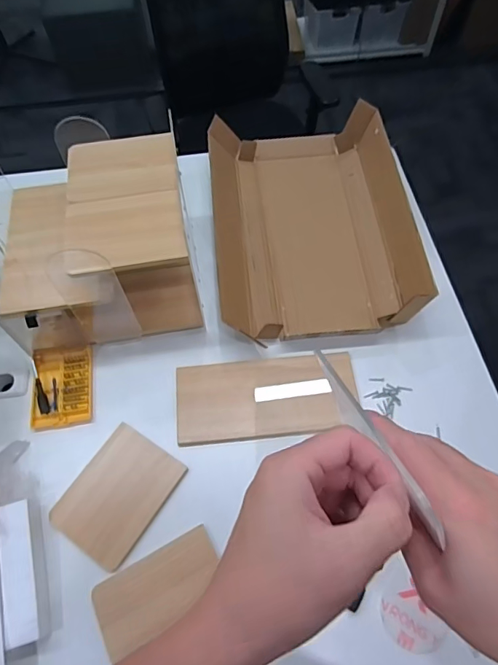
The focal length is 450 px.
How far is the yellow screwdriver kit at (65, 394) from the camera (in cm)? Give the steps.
Edge pixels: (62, 350), (62, 428)
Physical size ≈ 15.3 cm
Apparent size = 428 - 350 = 78 px
Distance from the camera = focal length × physical size / apparent size = 450 × 15.3 / 78 = 88.3 cm
